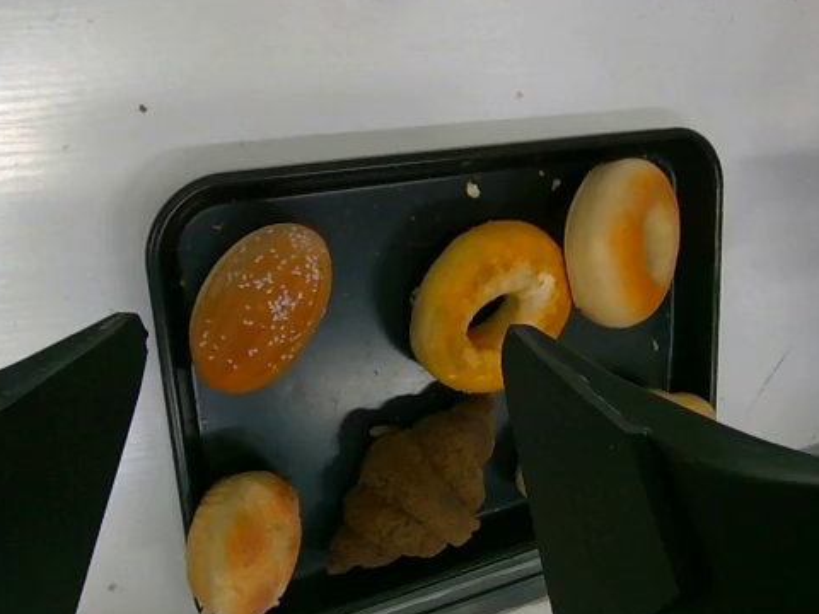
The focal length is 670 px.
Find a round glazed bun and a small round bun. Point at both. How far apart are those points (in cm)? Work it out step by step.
Round glazed bun: at (621, 241), depth ≈ 33.8 cm
Small round bun: at (244, 544), depth ≈ 29.4 cm
Difference across the image ≈ 22.8 cm
Depth difference = 33.8 - 29.4 = 4.4 cm
Distance = √(difference across the image² + depth difference²) = √(22.8² + 4.4²) = 23.2 cm
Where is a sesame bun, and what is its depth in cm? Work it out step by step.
Location: (261, 306)
Opposite edges: (218, 389), (301, 223)
Apparent size = √((301 - 218)² + (389 - 223)²) = 186 px
Real size ≈ 8.3 cm
Depth = focal length · real size / apparent size = 670 · 8.3 / 186 = 29.9 cm
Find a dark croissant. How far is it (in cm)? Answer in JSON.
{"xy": [418, 490], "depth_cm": 32.9}
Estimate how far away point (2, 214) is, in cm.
28.2
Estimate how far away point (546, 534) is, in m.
0.12
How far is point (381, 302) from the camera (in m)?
0.35
